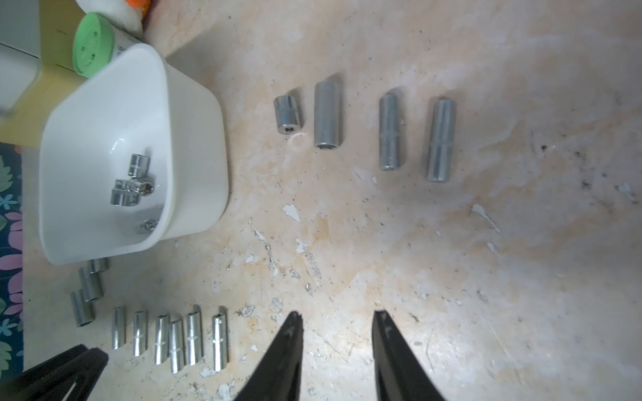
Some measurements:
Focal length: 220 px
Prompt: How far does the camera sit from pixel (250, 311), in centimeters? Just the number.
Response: 21.5

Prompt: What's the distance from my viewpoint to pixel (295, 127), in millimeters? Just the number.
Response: 193

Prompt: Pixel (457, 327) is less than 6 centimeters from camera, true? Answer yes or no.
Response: no

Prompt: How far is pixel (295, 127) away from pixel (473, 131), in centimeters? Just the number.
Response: 13.2

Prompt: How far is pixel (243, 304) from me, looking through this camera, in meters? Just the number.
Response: 0.218

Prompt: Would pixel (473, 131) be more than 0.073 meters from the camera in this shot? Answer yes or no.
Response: yes

